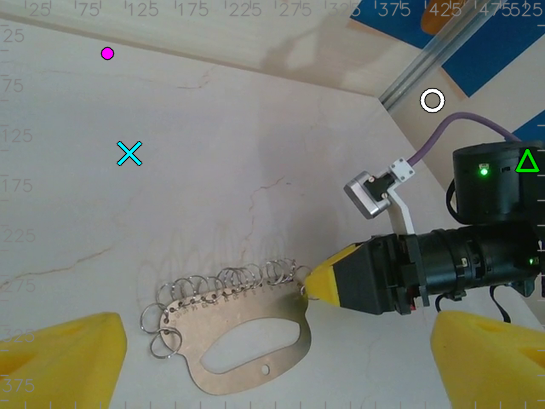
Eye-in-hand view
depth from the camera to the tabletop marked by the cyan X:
332 mm.
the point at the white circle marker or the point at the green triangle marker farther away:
The point at the white circle marker.
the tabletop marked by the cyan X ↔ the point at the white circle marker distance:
674 mm.
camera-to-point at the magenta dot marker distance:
396 mm.
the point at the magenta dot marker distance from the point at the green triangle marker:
443 mm.
